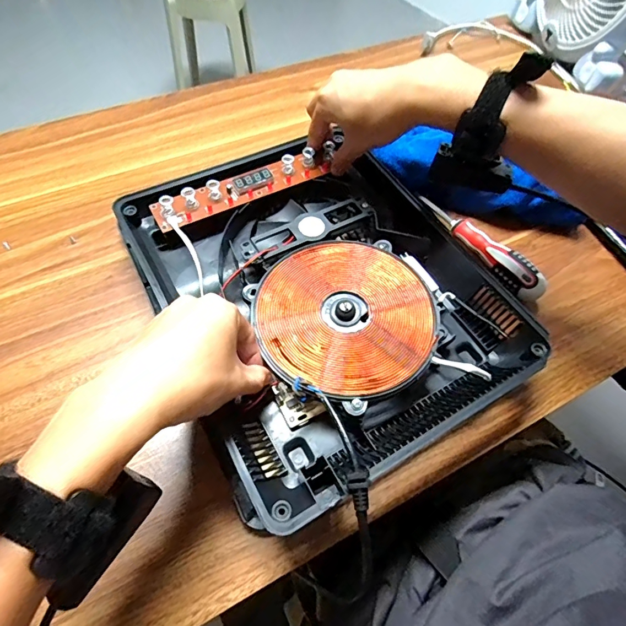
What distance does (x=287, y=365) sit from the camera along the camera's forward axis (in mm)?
338

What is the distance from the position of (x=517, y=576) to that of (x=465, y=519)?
2.25 inches

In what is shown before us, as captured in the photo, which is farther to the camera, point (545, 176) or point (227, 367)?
point (545, 176)

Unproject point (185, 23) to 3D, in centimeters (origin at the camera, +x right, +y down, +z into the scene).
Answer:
(-49.9, -113.7, 166.6)

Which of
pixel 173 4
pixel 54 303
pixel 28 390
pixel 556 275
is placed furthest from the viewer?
pixel 173 4

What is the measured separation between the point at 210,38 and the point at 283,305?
173.7 cm

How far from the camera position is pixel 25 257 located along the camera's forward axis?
0.443 metres

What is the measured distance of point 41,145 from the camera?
537mm

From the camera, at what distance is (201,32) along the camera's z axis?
1.673m

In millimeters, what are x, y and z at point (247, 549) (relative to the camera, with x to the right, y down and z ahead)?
(-49, 175, 315)

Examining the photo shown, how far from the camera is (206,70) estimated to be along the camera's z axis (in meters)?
1.843

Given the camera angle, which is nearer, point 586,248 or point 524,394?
point 524,394

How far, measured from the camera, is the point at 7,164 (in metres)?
0.514

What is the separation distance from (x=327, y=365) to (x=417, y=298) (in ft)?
0.344

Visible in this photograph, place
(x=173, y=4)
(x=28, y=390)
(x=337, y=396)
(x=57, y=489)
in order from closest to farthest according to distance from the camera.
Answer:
1. (x=57, y=489)
2. (x=337, y=396)
3. (x=28, y=390)
4. (x=173, y=4)

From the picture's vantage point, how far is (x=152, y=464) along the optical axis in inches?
13.40

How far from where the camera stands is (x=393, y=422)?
0.350 meters

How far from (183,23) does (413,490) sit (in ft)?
6.355

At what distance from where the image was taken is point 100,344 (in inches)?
15.67

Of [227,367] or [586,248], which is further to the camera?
[586,248]

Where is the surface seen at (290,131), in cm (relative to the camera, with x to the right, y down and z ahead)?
(-3.1, -24.2, 56.7)

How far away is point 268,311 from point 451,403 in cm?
17.2

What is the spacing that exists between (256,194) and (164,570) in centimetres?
33.8
